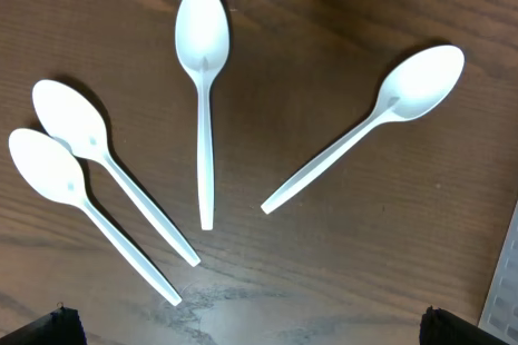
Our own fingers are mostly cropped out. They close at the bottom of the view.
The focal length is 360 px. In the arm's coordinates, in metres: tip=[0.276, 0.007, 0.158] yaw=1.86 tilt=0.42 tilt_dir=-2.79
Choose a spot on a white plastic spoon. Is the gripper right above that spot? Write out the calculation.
White plastic spoon: at (69, 117)
Spot straight below the gripper: (251, 239)
Error right in the picture ≈ -0.129 m
Error up in the picture ≈ 0.085 m
Picture right, in the arm's axes = (cos(yaw), sin(yaw)) = (cos(1.86), sin(1.86)) = (-0.285, 0.958)
Picture up, in the arm's axes = (-sin(yaw), cos(yaw)) = (-0.958, -0.285)
Move = error right · picture right + error up · picture up = -0.129 · (-0.285, 0.958) + 0.085 · (-0.958, -0.285) = (-0.045, -0.148) m
Goal = tip + move = (0.276, 0.007) + (-0.045, -0.148) = (0.231, -0.141) m
Length of the move = √((-0.045)² + (-0.148)²) = 0.155 m
Lined up (within 0.02 m)? 0.155 ≥ 0.02, so no
